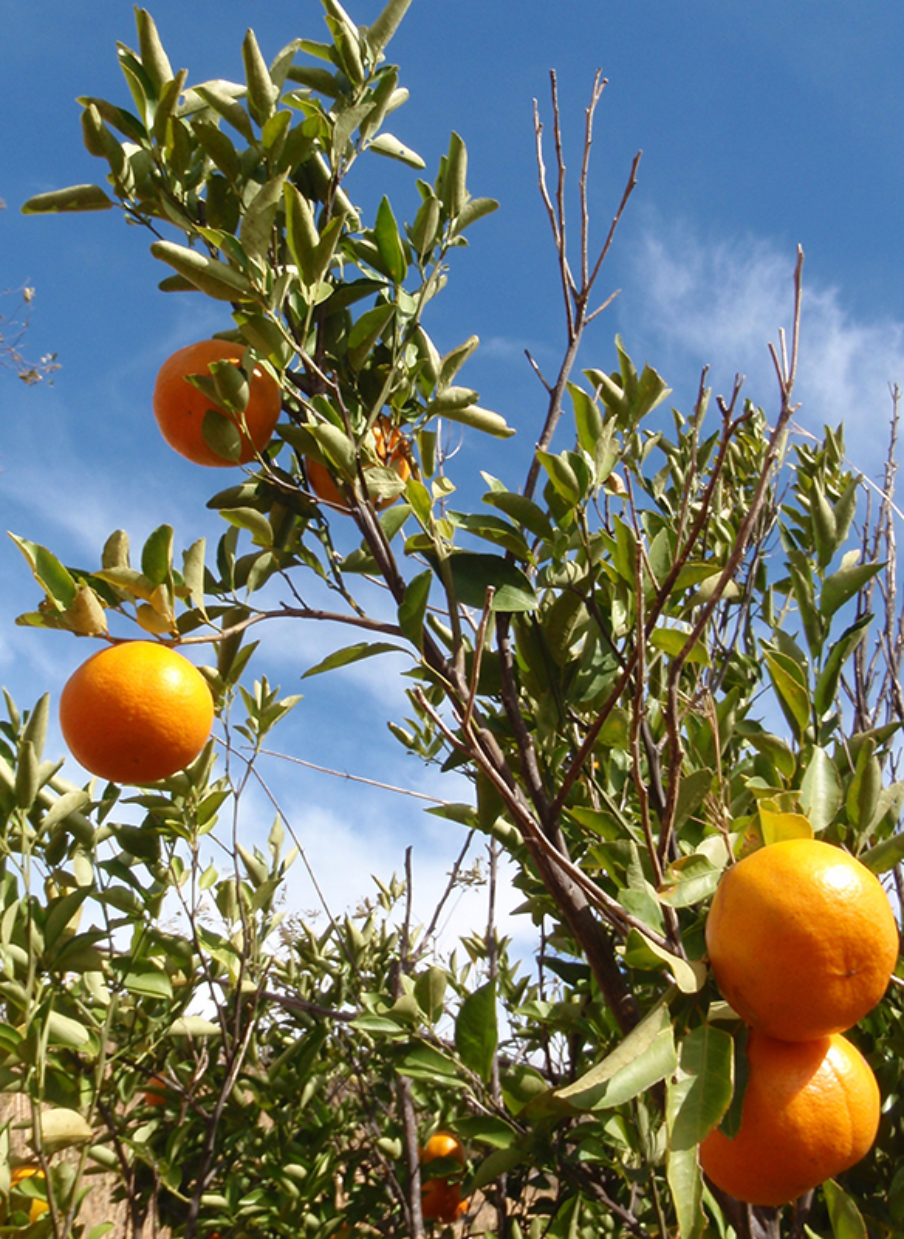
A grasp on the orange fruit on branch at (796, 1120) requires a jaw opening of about 8.0 centimetres.
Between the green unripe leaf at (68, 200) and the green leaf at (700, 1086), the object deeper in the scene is the green unripe leaf.
